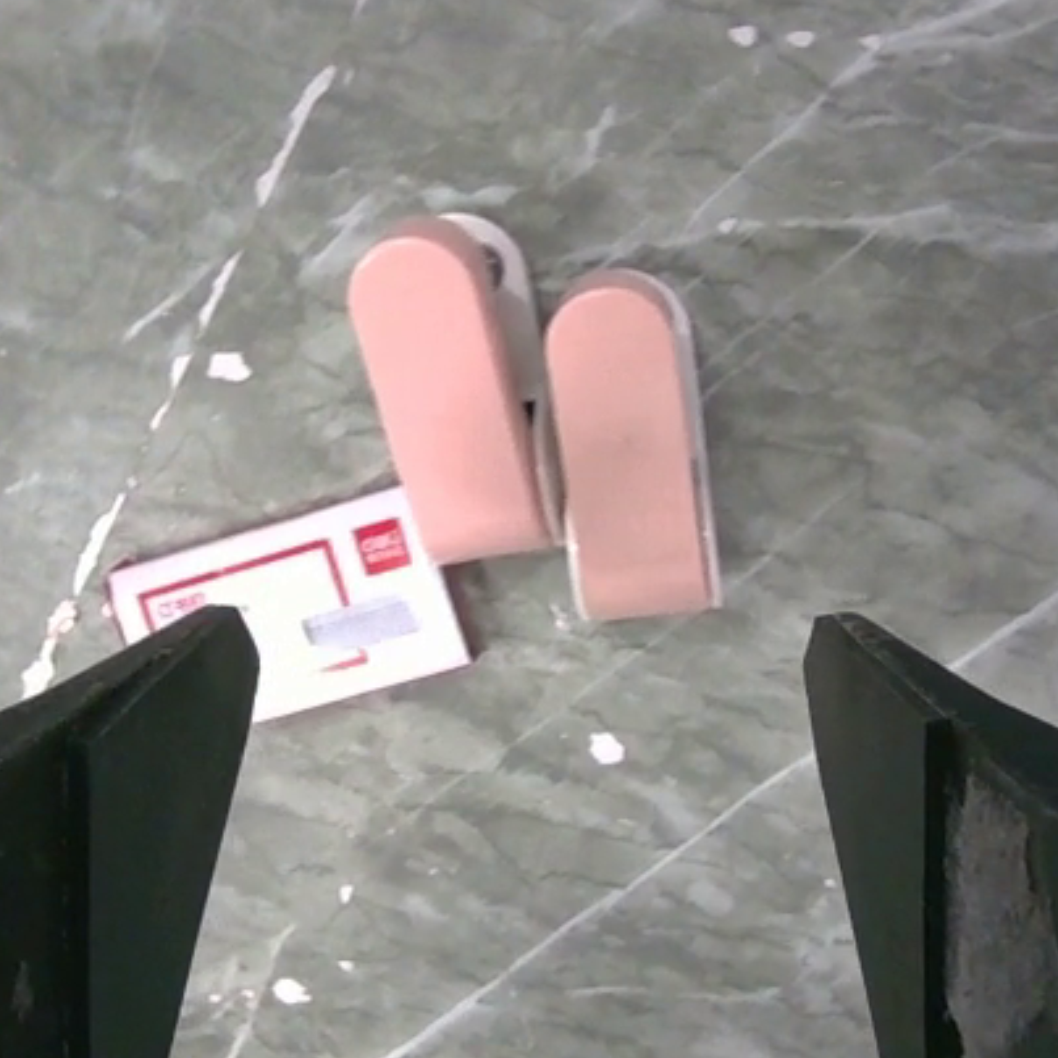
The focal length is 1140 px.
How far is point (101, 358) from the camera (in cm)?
23.9
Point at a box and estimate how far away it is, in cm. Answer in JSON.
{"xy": [337, 589], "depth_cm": 22.9}
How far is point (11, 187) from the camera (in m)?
0.23
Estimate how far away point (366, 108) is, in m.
0.23
